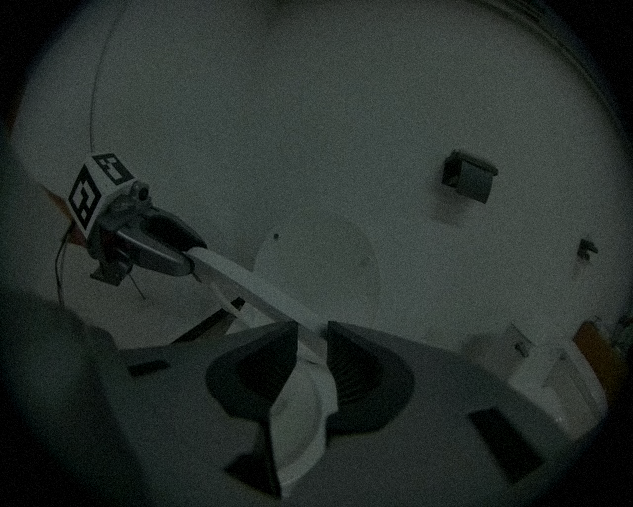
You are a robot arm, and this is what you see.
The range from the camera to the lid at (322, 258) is 0.38 metres.
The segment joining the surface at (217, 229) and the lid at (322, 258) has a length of 0.71 metres.
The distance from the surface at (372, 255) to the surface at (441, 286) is 0.48 metres.
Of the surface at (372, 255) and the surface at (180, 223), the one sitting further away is the surface at (372, 255).
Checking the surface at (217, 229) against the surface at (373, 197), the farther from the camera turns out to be the surface at (217, 229).
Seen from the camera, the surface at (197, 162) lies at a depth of 0.53 metres.
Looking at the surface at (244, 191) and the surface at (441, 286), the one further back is the surface at (244, 191).
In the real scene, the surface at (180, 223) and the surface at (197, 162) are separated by 0.63 metres, point to point.
